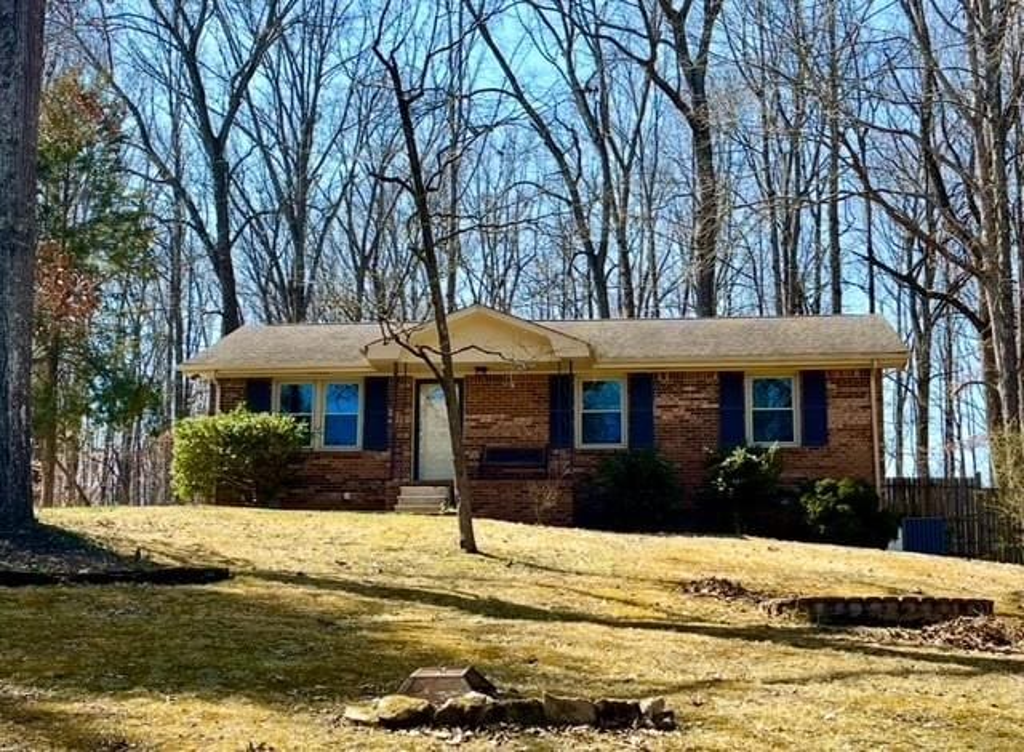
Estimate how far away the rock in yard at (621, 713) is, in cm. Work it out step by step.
Edge pixels: (596, 713), (640, 713)
Real size: about 20.9 cm
Size in pixels = 640 - 596 = 44 px
Focal length: about 1060 px
Depth = focal length * real size / size in pixels = 1060 * 20.9 / 44 = 503.5 cm
